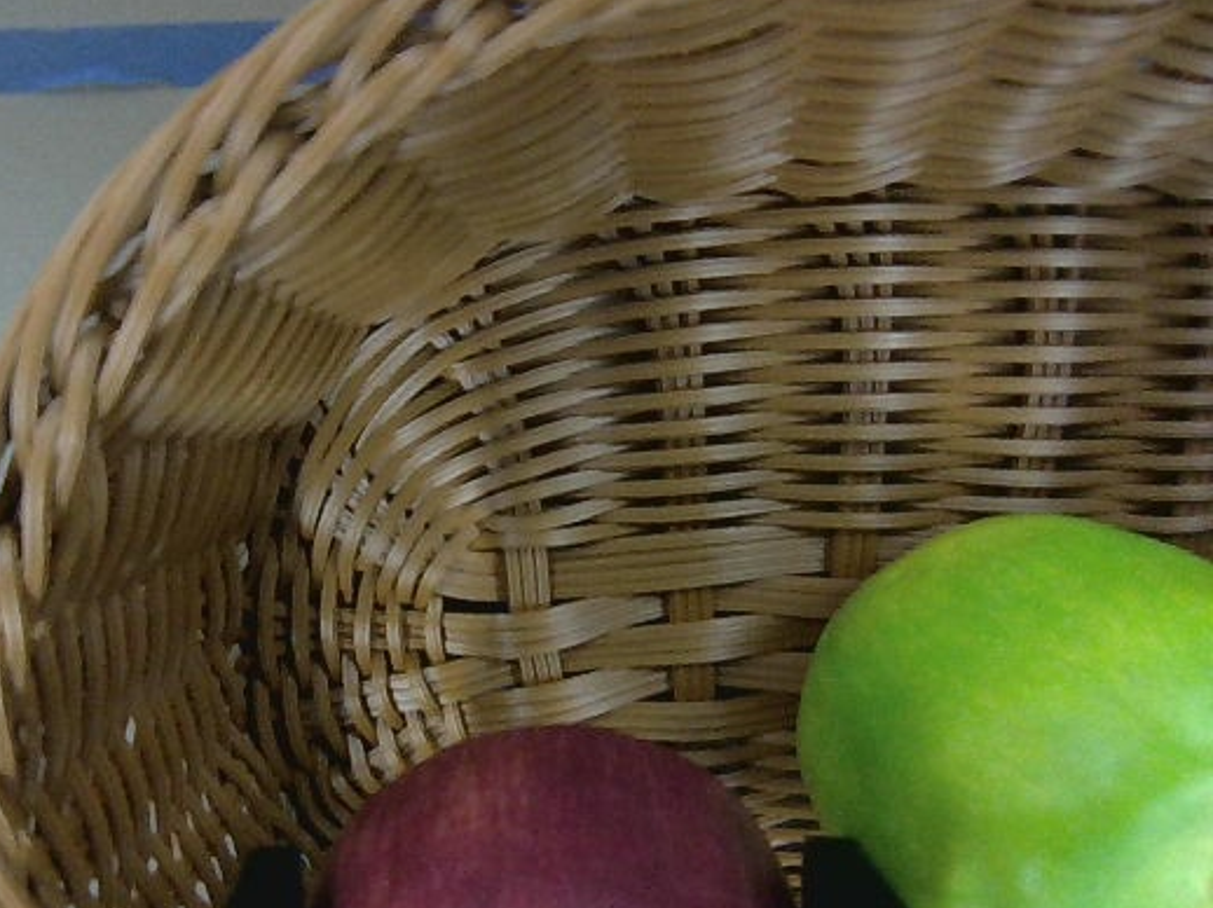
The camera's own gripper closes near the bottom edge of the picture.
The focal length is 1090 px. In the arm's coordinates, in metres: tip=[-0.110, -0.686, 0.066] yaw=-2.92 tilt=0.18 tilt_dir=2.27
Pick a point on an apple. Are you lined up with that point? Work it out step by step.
Apple: at (560, 888)
Where the gripper would land: (508, 726)
Error right in the image ≈ -0.001 m
Error up in the image ≈ 0.017 m, after correcting for the viewing angle (in raw pixels, the point is below the landing spot)
Image right, in the arm's axes = (cos(yaw), sin(yaw)) = (cos(-2.92), sin(-2.92)) = (-0.976, -0.220)
Image up, in the arm's axes = (-sin(yaw), cos(yaw)) = (0.220, -0.976)
Move = error right × image right + error up × image up = -0.001 × (-0.976, -0.220) + 0.017 × (0.220, -0.976) = (0.005, -0.016) m
New position = tip + move = (-0.110, -0.686) + (0.005, -0.016) = (-0.105, -0.702) m
Length of the move = √(0.005² + (-0.016)²) = 0.017 m
Lined up (within 0.02 m)? 0.017 < 0.02, so yes
